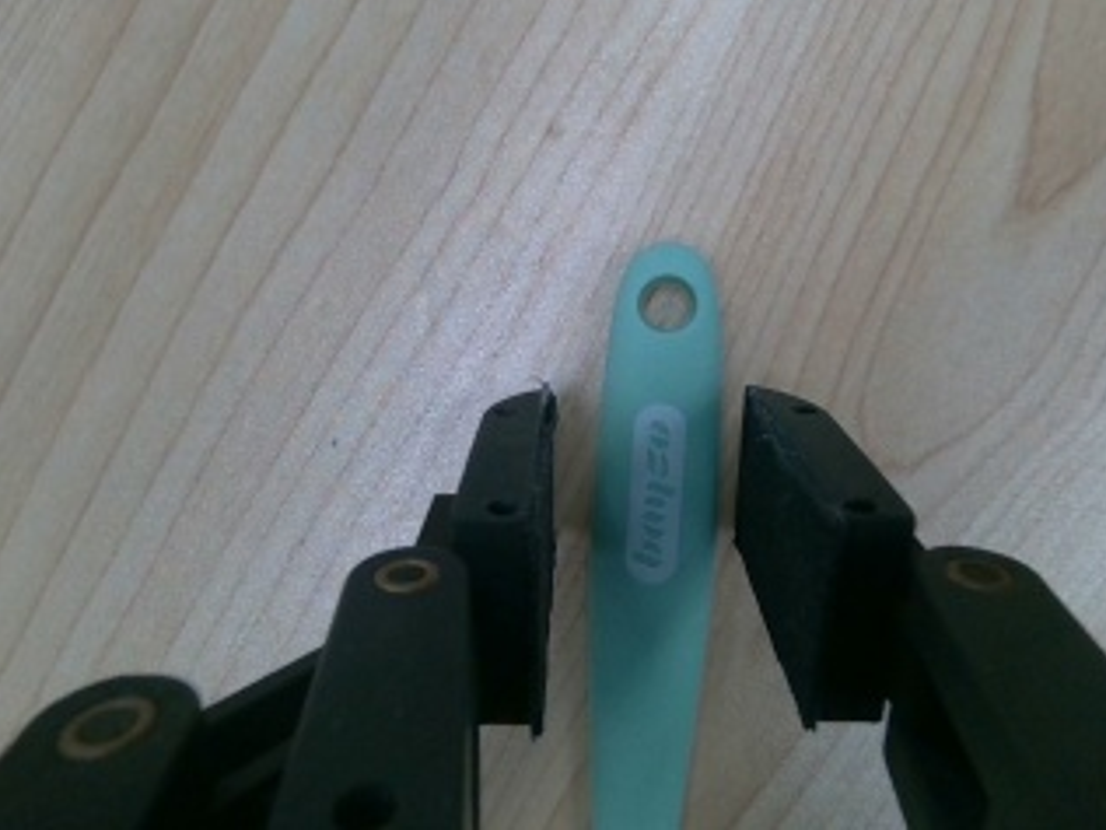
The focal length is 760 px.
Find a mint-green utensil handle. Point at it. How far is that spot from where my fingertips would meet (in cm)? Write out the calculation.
Where the fingertips would meet: pixel (635, 460), depth ≈ 11.4 cm
Mint-green utensil handle: pixel (659, 393), depth ≈ 10.6 cm
Forward = object depth - fingertip depth = 10.6 - 11.4 = -0.8 cm
Right of the fingertips ≈ 0.3 cm
Down from the fingertips ≈ -1.0 cm
Distance = √(forward² + right² + down²) = √((-0.8)² + 0.3² + (-1.0)²) = 1.3 cm
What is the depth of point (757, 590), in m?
0.104
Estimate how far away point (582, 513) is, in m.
0.115
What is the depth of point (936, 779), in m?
0.063
